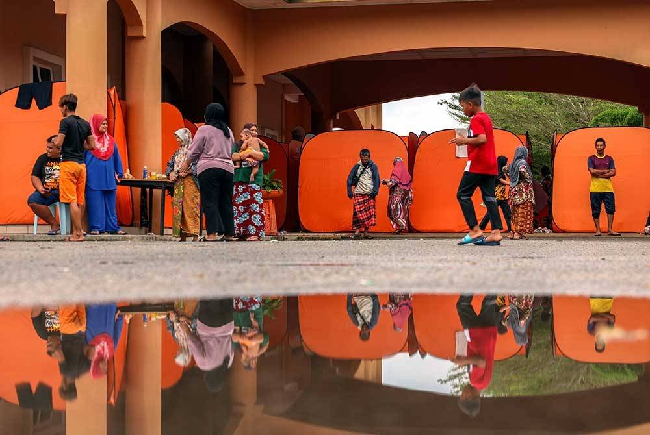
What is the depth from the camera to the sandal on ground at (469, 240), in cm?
980.5
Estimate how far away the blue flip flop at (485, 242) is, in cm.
989.8
